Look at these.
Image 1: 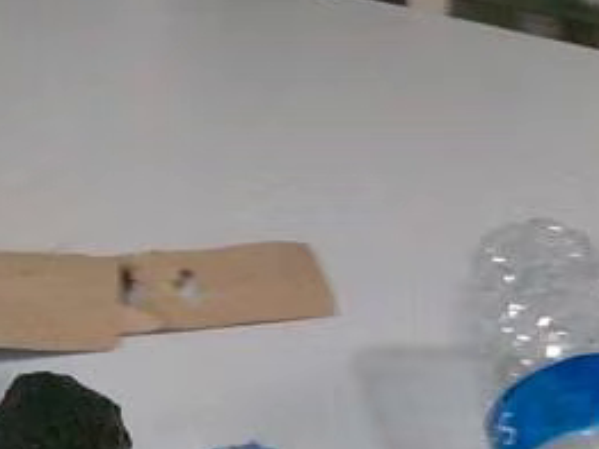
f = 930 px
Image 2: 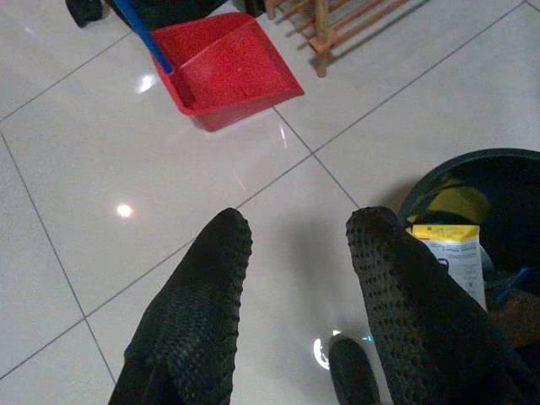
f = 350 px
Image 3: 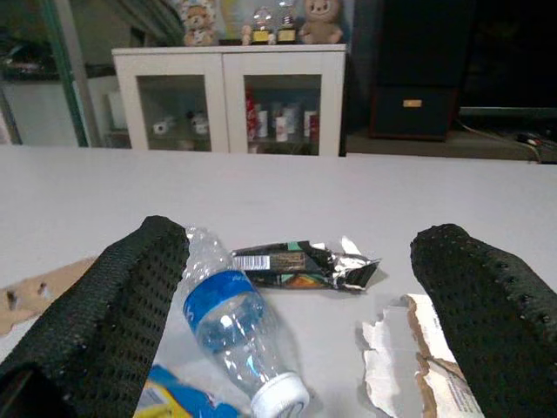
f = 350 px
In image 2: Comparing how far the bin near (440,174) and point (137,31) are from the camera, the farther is point (137,31).
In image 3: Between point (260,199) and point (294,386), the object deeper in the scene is point (260,199).
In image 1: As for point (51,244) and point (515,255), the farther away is point (51,244).
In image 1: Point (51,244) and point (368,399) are 15.3 centimetres apart.
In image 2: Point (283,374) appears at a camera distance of 61.1 centimetres.
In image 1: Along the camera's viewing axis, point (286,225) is 38.1 centimetres out.
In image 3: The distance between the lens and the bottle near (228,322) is 20.6 centimetres.
